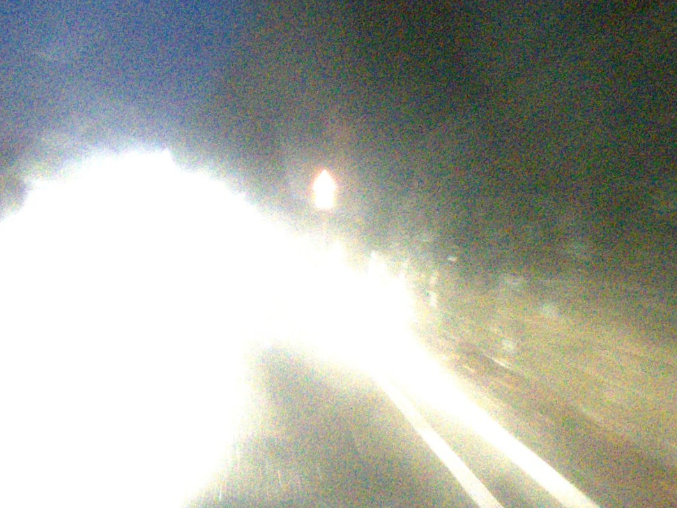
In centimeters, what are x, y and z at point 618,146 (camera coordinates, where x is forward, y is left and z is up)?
(871, -214, 78)

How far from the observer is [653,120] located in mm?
8027

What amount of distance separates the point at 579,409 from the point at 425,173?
961 cm

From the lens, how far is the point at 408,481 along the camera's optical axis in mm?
6802

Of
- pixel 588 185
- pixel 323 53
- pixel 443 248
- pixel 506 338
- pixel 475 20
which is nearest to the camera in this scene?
pixel 588 185

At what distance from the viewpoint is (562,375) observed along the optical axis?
371 inches

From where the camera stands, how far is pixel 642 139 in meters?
8.18

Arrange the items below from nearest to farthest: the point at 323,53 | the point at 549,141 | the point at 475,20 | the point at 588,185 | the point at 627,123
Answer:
the point at 627,123
the point at 588,185
the point at 549,141
the point at 475,20
the point at 323,53

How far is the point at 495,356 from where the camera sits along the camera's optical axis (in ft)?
38.2

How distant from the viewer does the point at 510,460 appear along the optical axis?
24.9 ft

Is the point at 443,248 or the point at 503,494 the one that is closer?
the point at 503,494

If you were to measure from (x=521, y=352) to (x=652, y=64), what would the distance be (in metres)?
3.47

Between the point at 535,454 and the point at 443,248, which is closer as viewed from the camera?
the point at 535,454

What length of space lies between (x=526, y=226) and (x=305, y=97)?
33321 mm

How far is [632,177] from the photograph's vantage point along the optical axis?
834 cm

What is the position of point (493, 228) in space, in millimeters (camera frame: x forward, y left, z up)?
(12785, -1737, 275)

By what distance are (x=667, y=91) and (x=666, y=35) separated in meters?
0.39

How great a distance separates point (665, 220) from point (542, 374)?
8.82 feet

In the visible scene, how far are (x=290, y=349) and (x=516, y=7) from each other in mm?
12165

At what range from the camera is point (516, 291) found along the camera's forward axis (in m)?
11.3

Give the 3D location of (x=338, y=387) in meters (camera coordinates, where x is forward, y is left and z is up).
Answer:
(10.90, 0.01, -1.23)

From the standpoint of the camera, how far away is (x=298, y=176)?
4463 cm

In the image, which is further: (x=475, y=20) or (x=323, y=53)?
(x=323, y=53)
